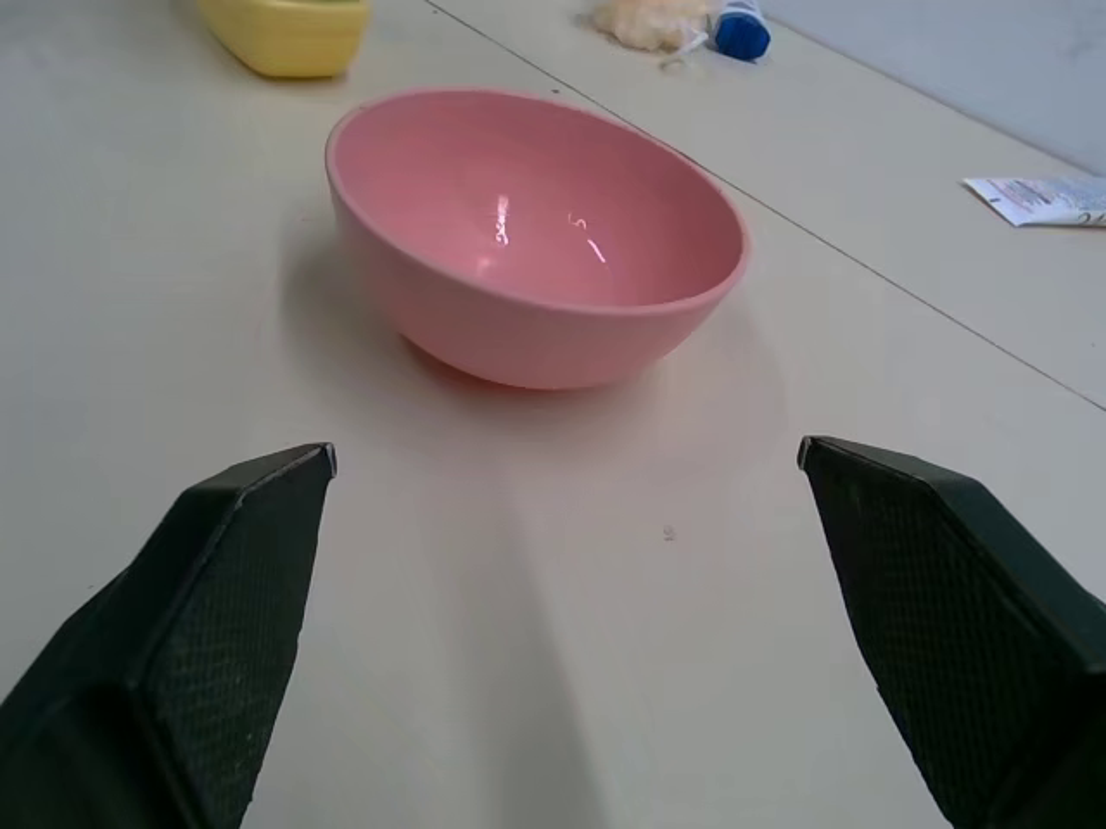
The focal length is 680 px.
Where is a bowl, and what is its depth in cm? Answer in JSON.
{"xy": [536, 232], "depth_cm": 27.1}
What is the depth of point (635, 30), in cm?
54.8
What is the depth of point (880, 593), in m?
0.080
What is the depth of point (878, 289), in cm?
35.0
